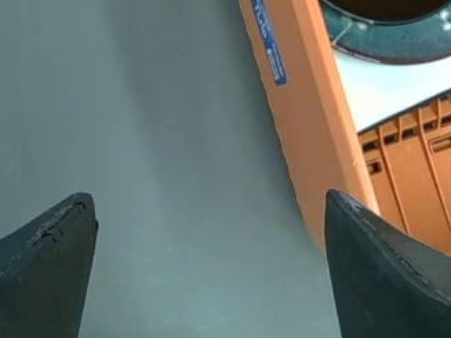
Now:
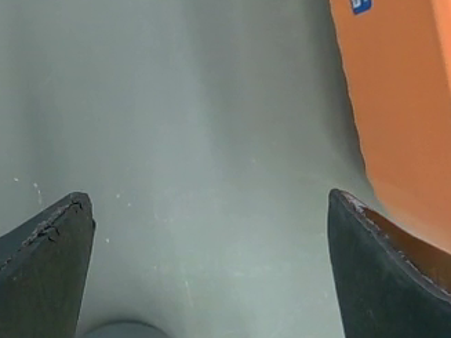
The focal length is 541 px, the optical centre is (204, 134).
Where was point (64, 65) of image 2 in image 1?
[25, 146]
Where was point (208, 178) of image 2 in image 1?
[166, 239]
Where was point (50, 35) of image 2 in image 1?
[11, 120]
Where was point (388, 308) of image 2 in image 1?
on the gripper
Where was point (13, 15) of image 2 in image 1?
out of view
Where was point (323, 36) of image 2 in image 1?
[260, 101]
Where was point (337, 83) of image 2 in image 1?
[277, 142]
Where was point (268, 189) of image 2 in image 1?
[221, 244]
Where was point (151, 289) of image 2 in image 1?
out of view
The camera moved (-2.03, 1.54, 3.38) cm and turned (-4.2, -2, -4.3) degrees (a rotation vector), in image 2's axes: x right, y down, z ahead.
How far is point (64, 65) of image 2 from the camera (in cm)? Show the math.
Same point in image 1: (25, 146)
Lens distortion: small
With the camera's turn undone = (25, 146) rotated by (4.2, 2, 4.3) degrees = (46, 94)
Disparity in y = 94 - 65 = 29 px
Pixels from centre = 94 - 134 = -40 px
Depth = (focal length * move down - pixels from centre * move ahead) / disparity = (541 * 1.54 - (-40) * 3.38) / 29 = (833.14 - (-135.2)) / 29 = 968.34 / 29 = 33.4 cm
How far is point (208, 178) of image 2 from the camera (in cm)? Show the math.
Same point in image 1: (166, 239)
Lens distortion: small
With the camera's turn undone = (166, 239) rotated by (4.2, 2, 4.3) degrees = (179, 196)
Disparity in x = 179 - 208 = -29 px
Pixels from centre = 179 - 204 = -25 px
Depth = (focal length * move right - pixels from centre * move ahead) / disparity = (541 * (-2.03) - (-25) * 3.38) / (-29) = (-1098.23 - (-84.5)) / (-29) = -1013.73 / (-29) = 35.0 cm
